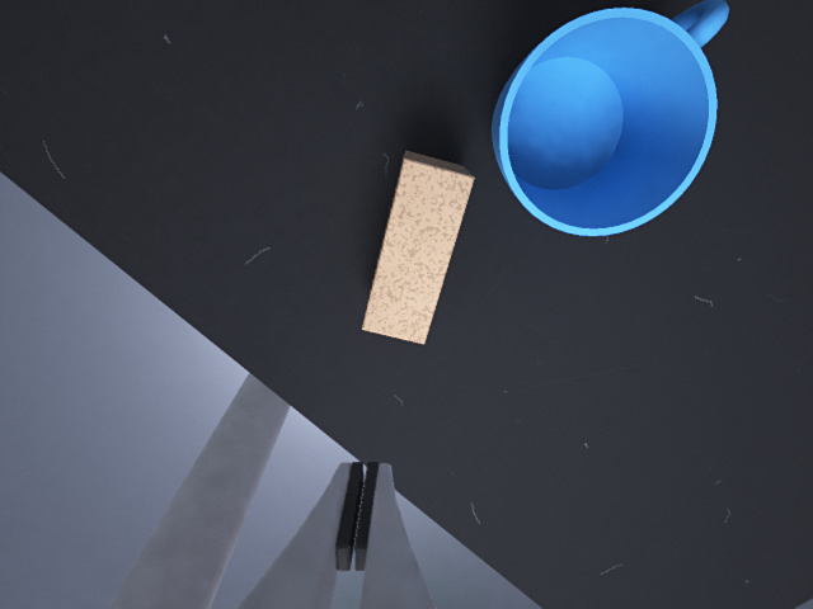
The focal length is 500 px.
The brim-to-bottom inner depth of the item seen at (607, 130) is 2.9 inches.
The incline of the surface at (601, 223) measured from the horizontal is 84°.
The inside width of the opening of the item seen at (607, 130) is 3.4 inches.
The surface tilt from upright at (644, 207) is 5°.
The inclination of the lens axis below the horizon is 69°.
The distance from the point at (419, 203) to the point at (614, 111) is 5.1 inches.
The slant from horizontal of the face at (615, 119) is 1°.
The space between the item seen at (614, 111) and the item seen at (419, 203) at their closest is 0.5 inches.
